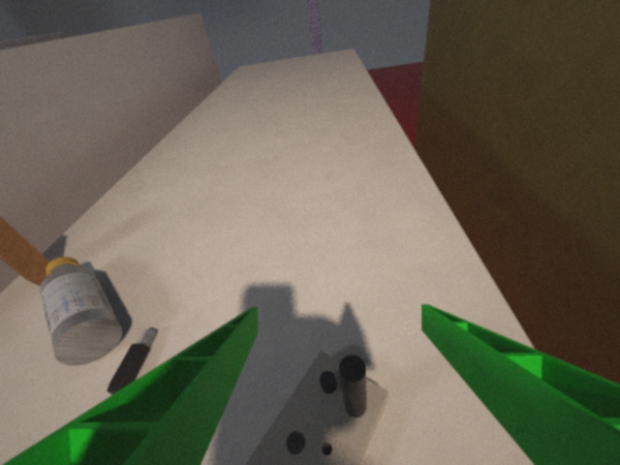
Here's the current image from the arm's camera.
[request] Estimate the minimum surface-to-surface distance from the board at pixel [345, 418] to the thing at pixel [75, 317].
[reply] 7 inches
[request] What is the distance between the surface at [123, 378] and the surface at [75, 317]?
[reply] 3 inches
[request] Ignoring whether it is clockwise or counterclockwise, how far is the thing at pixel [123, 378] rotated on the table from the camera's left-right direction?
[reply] 86 degrees
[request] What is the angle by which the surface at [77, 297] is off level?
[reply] 24 degrees
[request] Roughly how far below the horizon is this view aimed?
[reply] 40 degrees
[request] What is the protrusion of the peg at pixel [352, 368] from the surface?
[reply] 2 inches
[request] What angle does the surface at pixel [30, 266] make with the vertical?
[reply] 0 degrees
